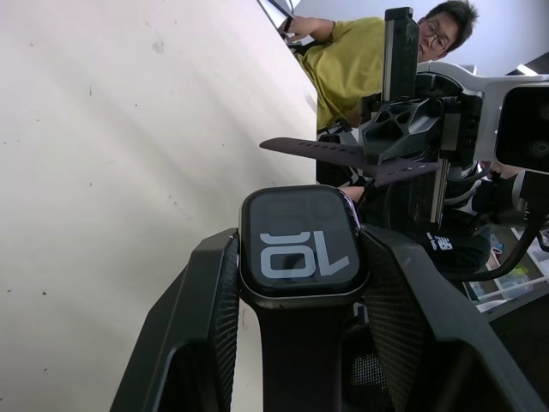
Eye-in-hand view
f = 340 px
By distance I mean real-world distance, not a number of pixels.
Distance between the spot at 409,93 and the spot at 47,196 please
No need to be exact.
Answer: 15 centimeters
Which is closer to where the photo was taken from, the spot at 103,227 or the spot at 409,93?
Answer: the spot at 103,227
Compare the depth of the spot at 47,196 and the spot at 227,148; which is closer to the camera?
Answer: the spot at 47,196
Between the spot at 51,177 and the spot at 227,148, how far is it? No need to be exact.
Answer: 13 centimeters
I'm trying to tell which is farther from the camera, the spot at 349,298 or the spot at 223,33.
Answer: the spot at 223,33
